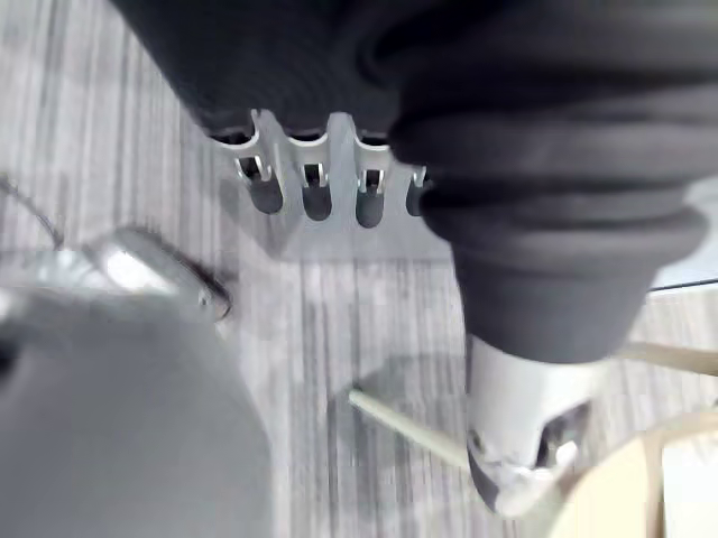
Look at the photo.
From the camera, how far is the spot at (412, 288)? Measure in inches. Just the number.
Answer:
26.9
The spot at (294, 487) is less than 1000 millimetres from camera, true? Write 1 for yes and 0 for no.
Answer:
1
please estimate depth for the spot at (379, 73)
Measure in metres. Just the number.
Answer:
0.054
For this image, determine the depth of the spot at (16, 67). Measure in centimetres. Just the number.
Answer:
48.9
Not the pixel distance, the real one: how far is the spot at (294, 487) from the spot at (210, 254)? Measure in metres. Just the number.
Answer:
0.407
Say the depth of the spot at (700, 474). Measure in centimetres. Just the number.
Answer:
23.3
